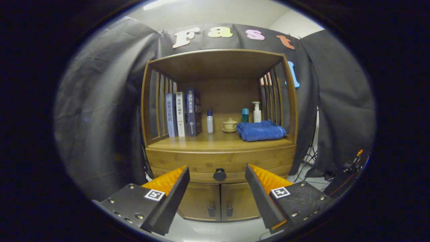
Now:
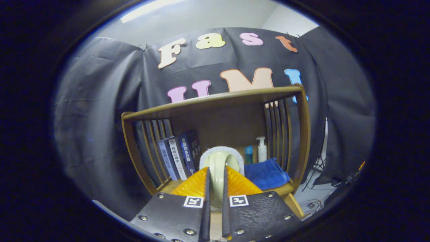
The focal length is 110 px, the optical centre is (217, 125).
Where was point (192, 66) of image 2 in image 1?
[203, 48]
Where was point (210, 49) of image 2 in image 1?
[219, 38]
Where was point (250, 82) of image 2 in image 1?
hidden
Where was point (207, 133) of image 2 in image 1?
[209, 98]
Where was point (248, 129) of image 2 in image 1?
[244, 98]
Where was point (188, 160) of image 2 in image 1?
[190, 111]
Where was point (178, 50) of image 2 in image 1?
[192, 36]
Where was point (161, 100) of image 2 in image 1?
hidden
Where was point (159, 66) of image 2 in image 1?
[173, 46]
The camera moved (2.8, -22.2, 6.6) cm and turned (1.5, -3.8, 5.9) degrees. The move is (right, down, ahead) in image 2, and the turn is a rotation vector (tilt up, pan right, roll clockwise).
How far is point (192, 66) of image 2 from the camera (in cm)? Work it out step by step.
In image 1: (203, 48)
Lens distortion: too large to triangulate
Depth ≈ 65.0 cm
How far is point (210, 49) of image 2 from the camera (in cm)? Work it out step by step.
In image 1: (219, 38)
Lens distortion: too large to triangulate
Depth ≈ 62.9 cm
